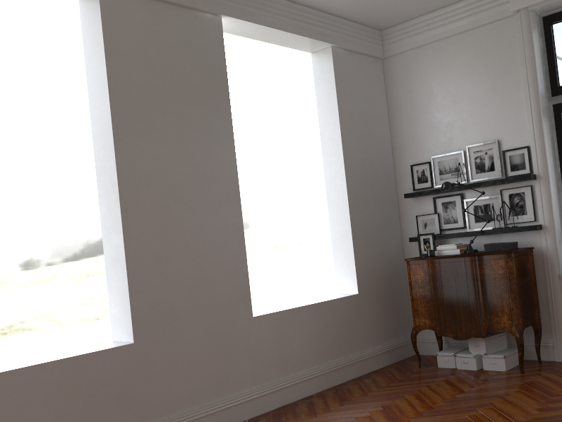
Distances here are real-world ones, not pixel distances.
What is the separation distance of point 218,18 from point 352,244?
277 centimetres

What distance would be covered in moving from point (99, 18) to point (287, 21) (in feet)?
7.11

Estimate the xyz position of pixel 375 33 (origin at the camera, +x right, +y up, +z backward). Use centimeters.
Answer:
(114, 215, -765)

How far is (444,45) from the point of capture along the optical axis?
7213 mm

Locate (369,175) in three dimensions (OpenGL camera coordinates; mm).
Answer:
(1034, 411, -7311)

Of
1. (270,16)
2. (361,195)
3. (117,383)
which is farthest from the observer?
(361,195)

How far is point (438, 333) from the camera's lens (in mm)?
6590

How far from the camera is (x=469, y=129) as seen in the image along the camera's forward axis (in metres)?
7.03

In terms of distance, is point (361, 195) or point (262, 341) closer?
point (262, 341)

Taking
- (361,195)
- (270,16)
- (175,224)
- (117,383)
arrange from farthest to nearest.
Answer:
1. (361,195)
2. (270,16)
3. (175,224)
4. (117,383)

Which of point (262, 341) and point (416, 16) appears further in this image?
point (416, 16)

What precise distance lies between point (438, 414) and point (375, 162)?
10.8ft

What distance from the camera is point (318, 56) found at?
7173 mm

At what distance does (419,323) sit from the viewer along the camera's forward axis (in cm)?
680

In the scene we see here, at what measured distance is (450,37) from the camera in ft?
23.5

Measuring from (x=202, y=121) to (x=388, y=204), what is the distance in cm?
291

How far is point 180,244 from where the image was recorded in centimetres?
519

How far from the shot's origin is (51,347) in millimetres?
15513

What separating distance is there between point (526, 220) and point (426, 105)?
178cm

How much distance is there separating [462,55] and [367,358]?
11.6ft

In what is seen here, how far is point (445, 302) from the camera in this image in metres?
6.52

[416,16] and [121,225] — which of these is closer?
[121,225]

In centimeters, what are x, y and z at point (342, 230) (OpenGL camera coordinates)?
(69, -22, -702)
